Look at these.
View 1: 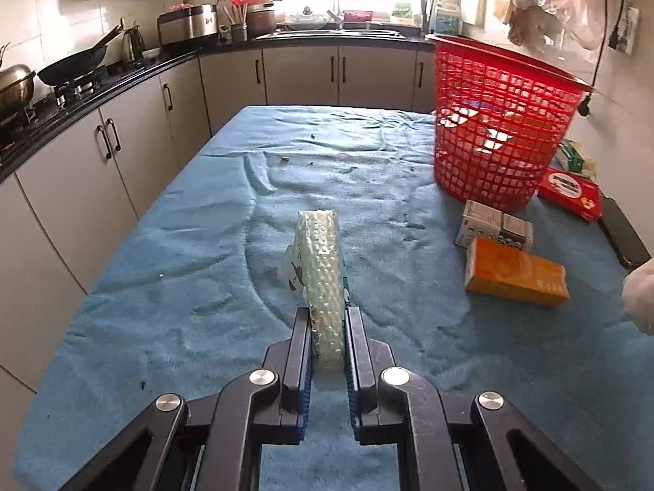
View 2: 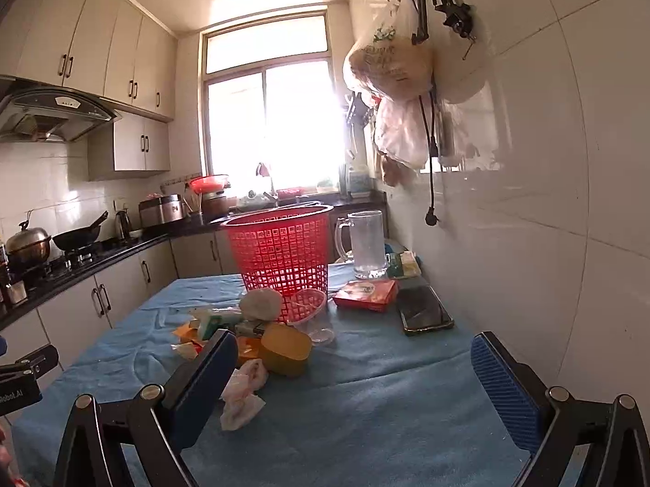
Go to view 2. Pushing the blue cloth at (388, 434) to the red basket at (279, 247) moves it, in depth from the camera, farther
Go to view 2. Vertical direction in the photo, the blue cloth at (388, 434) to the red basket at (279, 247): up.
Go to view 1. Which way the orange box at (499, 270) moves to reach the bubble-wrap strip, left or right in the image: left.
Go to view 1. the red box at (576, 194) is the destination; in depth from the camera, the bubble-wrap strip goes farther
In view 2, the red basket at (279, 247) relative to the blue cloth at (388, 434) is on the left.
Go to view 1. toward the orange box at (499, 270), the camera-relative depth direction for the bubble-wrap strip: farther
